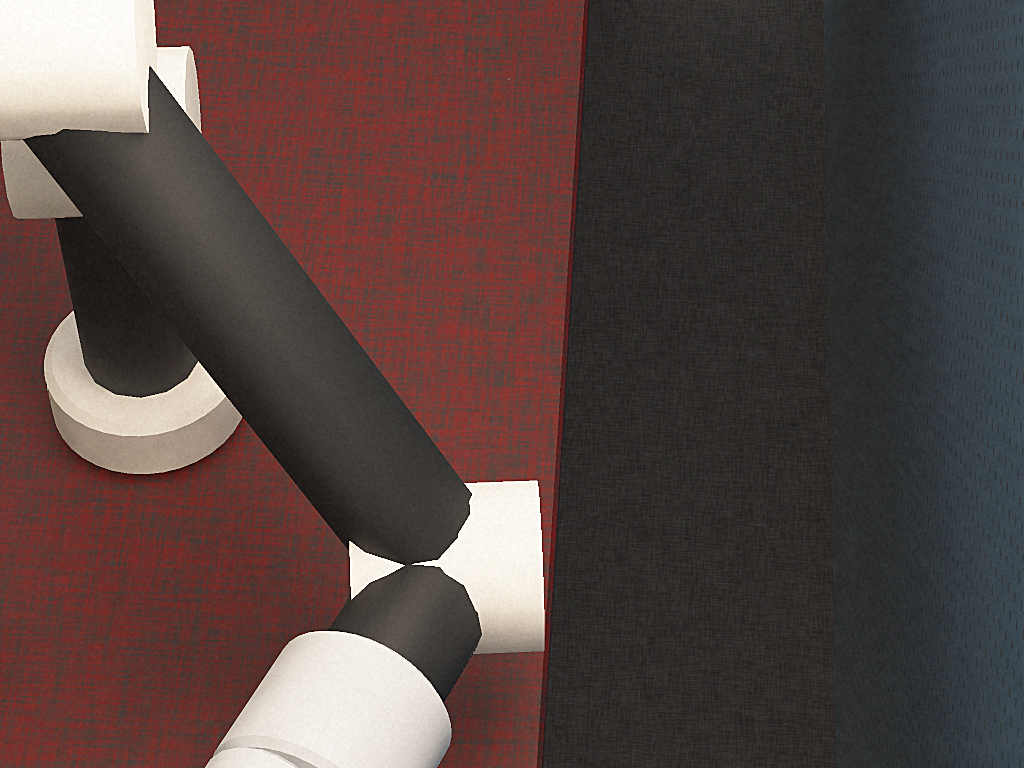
is the camera less than 100 cm away from the surface at (789, 420)
Answer: No
Which sits in front relative to the camera, the surface at (177, 285) or the surface at (242, 694)?
Answer: The surface at (177, 285)
What's the distance to the surface at (295, 627) from the camera position?
Answer: Approx. 116.1 cm
